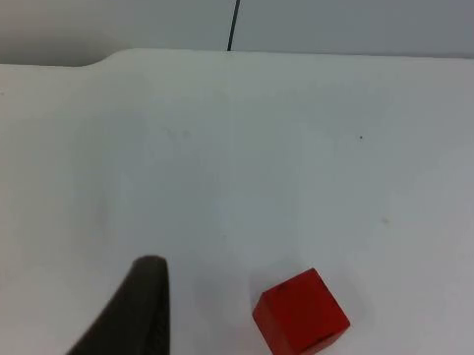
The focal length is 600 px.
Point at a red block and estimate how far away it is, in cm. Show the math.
Position in the image: (299, 313)
Edge pixels: (264, 337), (333, 297)
Span in the image = √((333 − 264)² + (337 − 297)²) = 80 px
Physical span ≈ 6.5 cm
Depth = focal length × physical span / span in the image = 600 × 6.5 / 80 = 48.8 cm
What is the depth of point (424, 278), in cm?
53.3
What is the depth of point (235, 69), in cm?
66.2
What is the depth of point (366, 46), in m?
0.68
